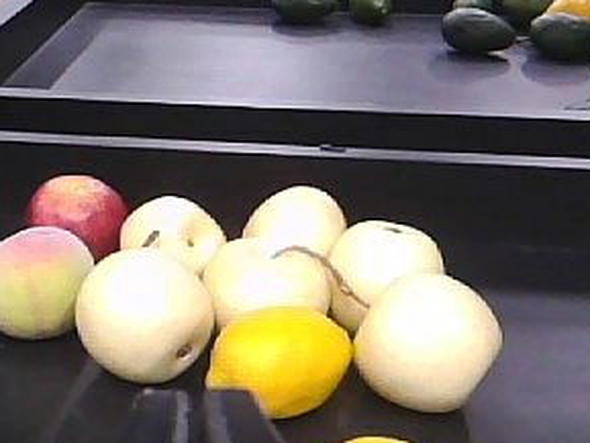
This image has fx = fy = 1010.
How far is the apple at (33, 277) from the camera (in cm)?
68.2
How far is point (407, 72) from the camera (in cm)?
125.8
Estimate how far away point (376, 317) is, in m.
0.60
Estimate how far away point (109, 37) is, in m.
1.40
